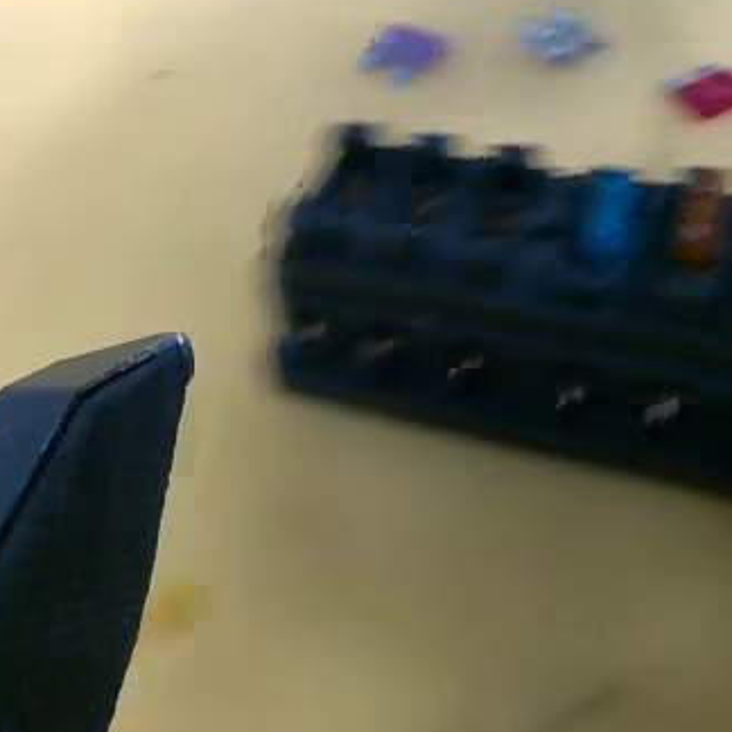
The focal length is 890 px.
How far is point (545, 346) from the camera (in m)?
0.14
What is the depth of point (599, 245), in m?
0.14
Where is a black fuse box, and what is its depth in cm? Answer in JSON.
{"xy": [556, 321], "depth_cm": 14.2}
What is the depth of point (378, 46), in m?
0.25
